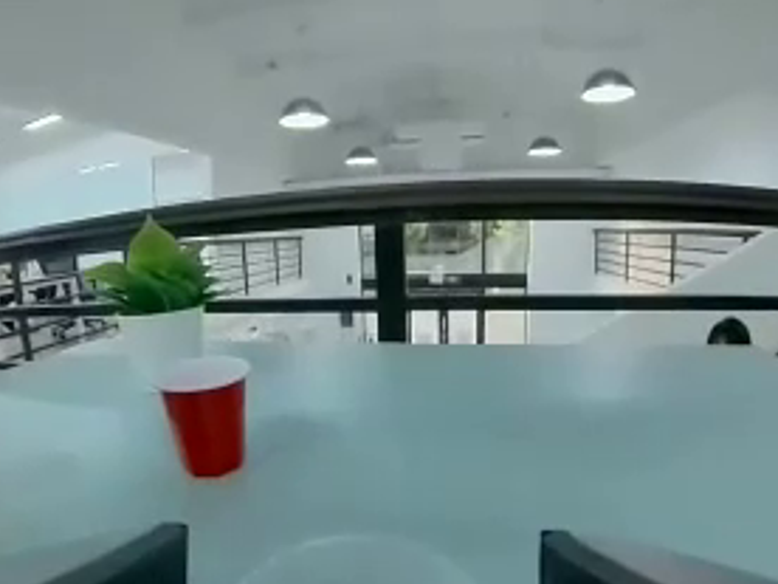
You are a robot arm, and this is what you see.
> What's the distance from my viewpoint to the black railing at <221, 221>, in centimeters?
88.6 cm
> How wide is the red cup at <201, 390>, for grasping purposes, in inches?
2.2 in
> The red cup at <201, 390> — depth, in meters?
0.298 m
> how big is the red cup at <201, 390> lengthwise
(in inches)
3.8 in
